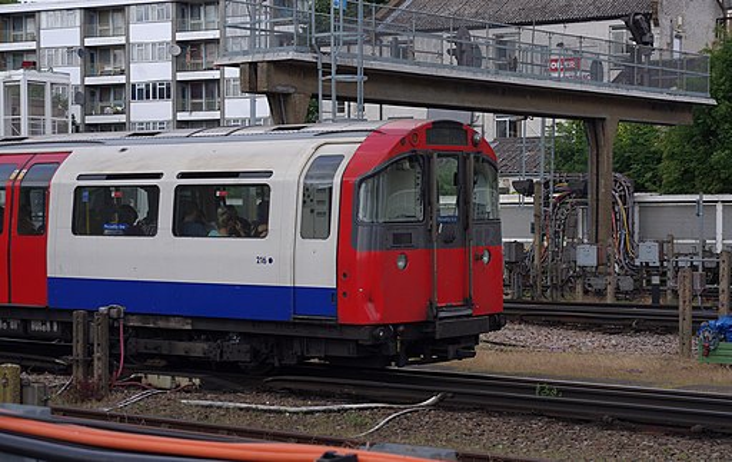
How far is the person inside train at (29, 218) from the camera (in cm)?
1646.9
